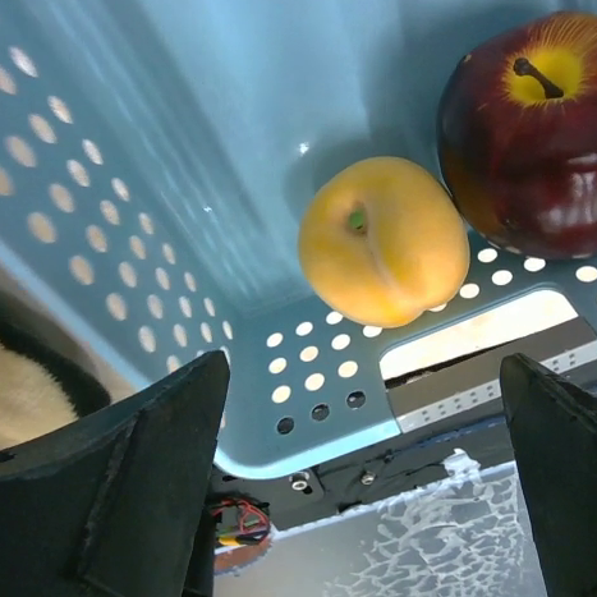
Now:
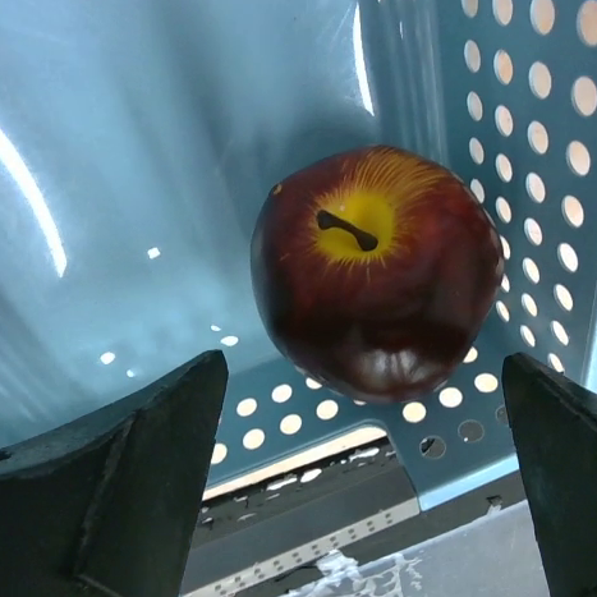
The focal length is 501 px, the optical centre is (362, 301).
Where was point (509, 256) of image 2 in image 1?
out of view
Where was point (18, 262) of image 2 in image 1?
[246, 146]
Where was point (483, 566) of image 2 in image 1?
out of view
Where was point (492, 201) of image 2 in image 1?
out of view
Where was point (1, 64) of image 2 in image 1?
out of view
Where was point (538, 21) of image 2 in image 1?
out of view
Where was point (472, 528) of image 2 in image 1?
out of view
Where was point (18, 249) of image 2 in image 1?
[247, 135]
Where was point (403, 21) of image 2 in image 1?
out of view
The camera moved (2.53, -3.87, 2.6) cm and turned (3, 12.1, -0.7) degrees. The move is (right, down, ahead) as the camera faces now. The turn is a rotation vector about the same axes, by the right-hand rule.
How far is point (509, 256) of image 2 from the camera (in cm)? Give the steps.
Same point in image 1: out of view, so can't triangulate
Depth: about 16.6 cm
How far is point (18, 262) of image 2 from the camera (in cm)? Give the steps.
Same point in image 1: (246, 146)
Lens distortion: small
Without the rotation = (246, 146) rotated by (-3, -12.1, 0.7) degrees = (132, 162)
Disparity in x = 132 - 18 = 114 px
Pixels from centre = 132 - 362 = -230 px
Depth = (focal length * move right - pixels from centre * move ahead) / disparity = (501 * 2.53 - (-230) * 2.6) / 114 = (1267.53 - (-598)) / 114 = 1865.53 / 114 = 16.4 cm
